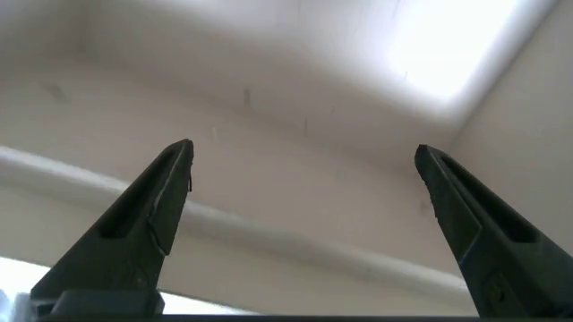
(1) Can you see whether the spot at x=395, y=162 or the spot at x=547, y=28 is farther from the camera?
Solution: spot at x=395, y=162
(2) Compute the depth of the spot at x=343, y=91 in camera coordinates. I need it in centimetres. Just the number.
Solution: 27.4
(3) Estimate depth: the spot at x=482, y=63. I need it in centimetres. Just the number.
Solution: 25.0
